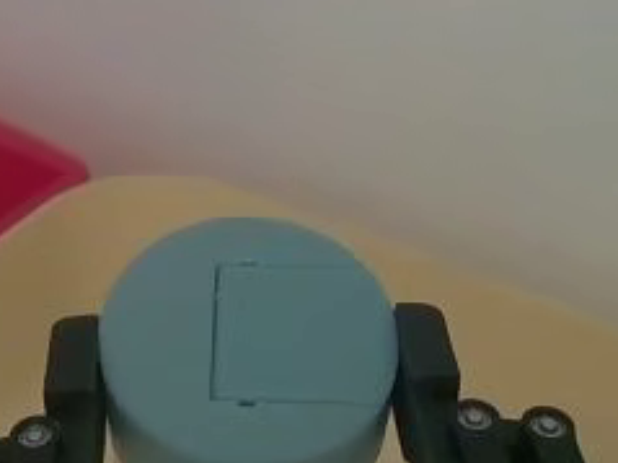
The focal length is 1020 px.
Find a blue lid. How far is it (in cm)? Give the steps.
Position in the image: (246, 329)
Edge pixels: (104, 375), (394, 375)
Span in the image = 394 - 104 = 290 px
True span ≈ 4.5 cm
Distance = focal length · true span / span in the image = 1020 · 4.5 / 290 = 15.8 cm
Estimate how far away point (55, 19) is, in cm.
45.5
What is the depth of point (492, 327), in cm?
34.1
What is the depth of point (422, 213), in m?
0.405
